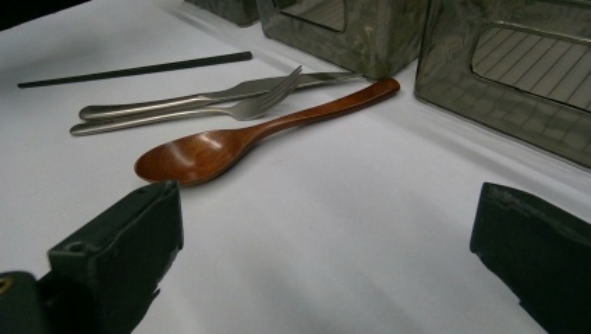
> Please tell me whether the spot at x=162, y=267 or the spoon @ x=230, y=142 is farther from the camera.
It's the spoon @ x=230, y=142.
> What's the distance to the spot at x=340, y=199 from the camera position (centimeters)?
16 cm, roughly.
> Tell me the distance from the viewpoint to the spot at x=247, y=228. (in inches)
6 in, roughly.
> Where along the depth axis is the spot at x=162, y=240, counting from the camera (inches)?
3 in.
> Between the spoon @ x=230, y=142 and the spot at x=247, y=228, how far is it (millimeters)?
Approximately 59 mm.
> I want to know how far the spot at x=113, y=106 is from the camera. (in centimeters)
Around 25 cm.
